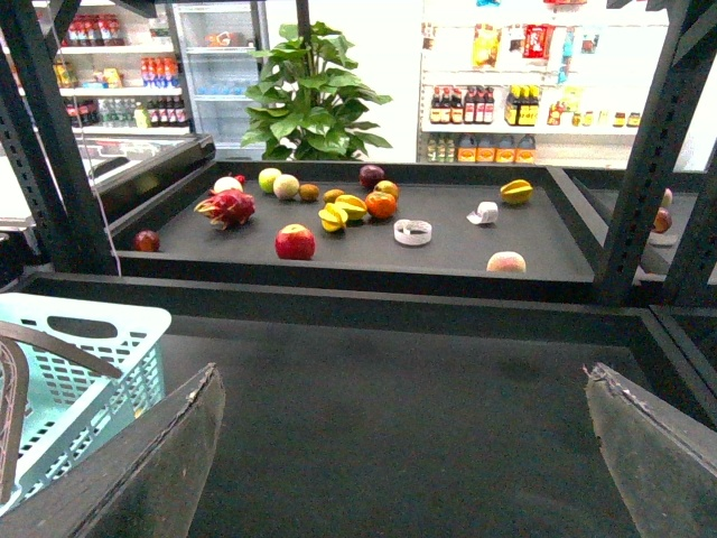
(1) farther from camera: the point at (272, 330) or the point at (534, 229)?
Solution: The point at (534, 229)
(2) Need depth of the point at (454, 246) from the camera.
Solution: 110.9cm
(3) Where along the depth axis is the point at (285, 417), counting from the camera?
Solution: 65.7cm
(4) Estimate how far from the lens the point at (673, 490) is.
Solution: 7.5cm
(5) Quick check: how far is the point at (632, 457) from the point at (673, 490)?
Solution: 0.9cm
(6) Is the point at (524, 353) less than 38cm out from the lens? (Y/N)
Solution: N
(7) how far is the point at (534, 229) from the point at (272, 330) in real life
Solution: 75.1cm
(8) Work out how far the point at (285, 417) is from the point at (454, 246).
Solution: 63.4cm
